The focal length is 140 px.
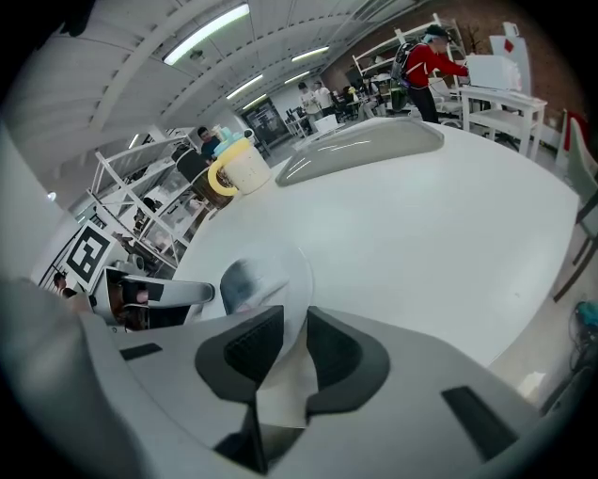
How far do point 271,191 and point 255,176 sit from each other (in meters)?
0.095

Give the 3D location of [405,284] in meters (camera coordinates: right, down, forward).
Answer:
(0.083, 0.035, 0.093)

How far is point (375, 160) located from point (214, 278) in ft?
1.116

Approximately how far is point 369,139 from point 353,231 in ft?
0.888

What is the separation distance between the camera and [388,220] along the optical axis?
0.133 m

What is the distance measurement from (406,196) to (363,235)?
0.247 feet

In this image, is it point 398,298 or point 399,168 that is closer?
point 398,298

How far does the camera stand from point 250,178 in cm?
37.1

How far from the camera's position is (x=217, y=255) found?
26.2cm

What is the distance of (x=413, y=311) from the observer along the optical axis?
0.079 metres

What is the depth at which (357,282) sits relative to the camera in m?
0.114

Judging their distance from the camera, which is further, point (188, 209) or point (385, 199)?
point (188, 209)

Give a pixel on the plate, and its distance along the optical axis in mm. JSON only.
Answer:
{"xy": [291, 270], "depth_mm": 146}

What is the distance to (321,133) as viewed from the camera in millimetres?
2100

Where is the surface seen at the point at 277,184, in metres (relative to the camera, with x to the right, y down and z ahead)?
(-0.052, -0.134, 0.332)

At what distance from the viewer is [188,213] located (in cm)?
159.3

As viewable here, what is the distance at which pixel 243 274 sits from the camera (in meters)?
0.153
